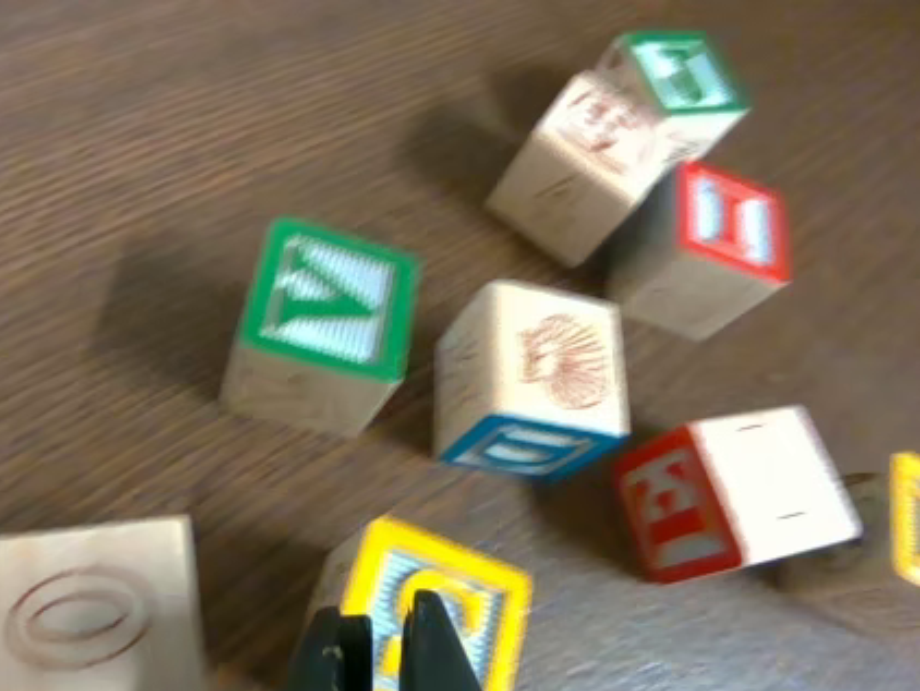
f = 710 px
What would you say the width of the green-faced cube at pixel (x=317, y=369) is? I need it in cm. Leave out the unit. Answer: 3.2
